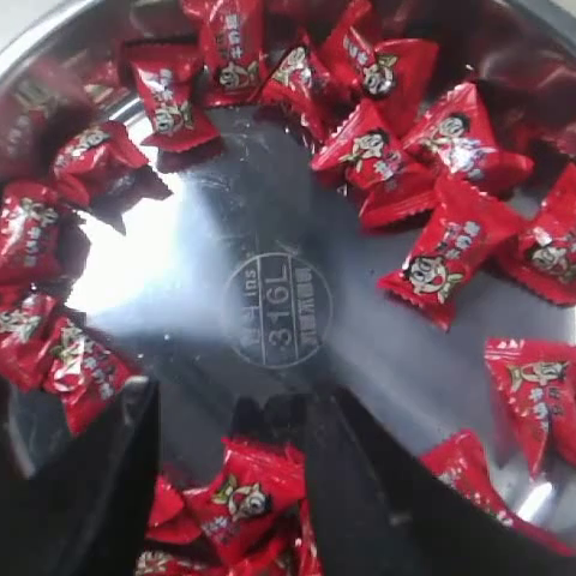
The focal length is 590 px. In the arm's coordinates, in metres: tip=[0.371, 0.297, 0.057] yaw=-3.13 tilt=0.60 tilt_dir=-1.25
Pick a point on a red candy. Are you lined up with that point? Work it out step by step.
Red candy: at (545, 381)
Going straight down, the gripper lands at: (275, 409)
Gap right in the picture ≈ 0.074 m
Gap up in the picture ≈ 0.010 m
Picture right, in the arm's axes = (cos(yaw), sin(yaw)) = (cos(-3.13), sin(-3.13)) = (-1.000, -0.012)
Picture up, in the arm's axes = (-sin(yaw), cos(yaw)) = (0.012, -1.000)
Move = gap right · picture right + gap up · picture up = 0.074 · (-1.000, -0.012) + 0.010 · (0.012, -1.000) = (-0.074, -0.011) m
New position = tip + move = (0.371, 0.297) + (-0.074, -0.011) = (0.297, 0.286) m
Length of the move = √((-0.074)² + (-0.011)²) = 0.075 m
Lined up (within 0.02 m)? 0.075 ≥ 0.02, so no
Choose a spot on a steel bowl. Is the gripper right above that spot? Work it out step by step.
Steel bowl: at (172, 264)
Going straight down, the gripper lands at: (275, 409)
Gap right in the picture ≈ -0.036 m
Gap up in the picture ≈ 0.047 m
Picture right, in the arm's axes = (cos(yaw), sin(yaw)) = (cos(-3.13), sin(-3.13)) = (-1.000, -0.012)
Picture up, in the arm's axes = (-sin(yaw), cos(yaw)) = (0.012, -1.000)
Move = gap right · picture right + gap up · picture up = -0.036 · (-1.000, -0.012) + 0.047 · (0.012, -1.000) = (0.037, -0.047) m
New position = tip + move = (0.371, 0.297) + (0.037, -0.047) = (0.408, 0.250) m
Length of the move = √(0.037² + (-0.047)²) = 0.060 m
Lined up (within 0.02 m)? 0.060 ≥ 0.02, so no
